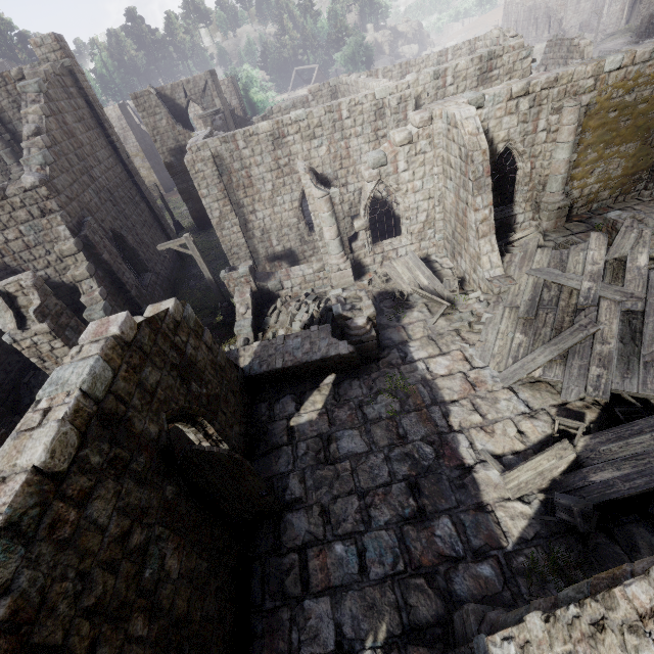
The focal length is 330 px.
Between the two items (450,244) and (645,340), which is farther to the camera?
(450,244)

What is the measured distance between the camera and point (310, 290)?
16.1 m

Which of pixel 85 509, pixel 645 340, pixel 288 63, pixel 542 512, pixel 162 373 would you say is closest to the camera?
pixel 85 509

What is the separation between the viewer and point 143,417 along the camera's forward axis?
5.71m

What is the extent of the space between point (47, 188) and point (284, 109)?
52.7 ft

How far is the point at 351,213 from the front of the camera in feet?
59.1

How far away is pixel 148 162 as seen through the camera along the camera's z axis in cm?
4356

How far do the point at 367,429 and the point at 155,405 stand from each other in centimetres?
589

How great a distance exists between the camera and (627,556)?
6387mm

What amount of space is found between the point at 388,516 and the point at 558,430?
4.87m

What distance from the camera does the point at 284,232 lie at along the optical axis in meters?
18.0

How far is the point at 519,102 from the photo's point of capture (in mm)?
12383

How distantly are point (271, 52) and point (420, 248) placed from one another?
282ft

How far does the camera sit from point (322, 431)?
10.0 metres

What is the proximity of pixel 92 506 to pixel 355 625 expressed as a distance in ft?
18.3

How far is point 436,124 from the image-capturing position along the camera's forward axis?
482 inches

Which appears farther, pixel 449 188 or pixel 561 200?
pixel 561 200

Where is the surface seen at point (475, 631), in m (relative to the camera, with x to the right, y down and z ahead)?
(2.51, 5.14, 5.53)

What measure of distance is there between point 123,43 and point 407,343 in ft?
318

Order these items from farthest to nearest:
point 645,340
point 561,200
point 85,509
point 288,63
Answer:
1. point 288,63
2. point 561,200
3. point 645,340
4. point 85,509

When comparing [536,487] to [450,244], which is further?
[450,244]

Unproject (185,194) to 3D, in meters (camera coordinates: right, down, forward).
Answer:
(-12.39, -11.58, 28.62)

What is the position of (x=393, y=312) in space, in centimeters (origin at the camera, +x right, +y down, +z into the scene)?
(275, -61, 1342)
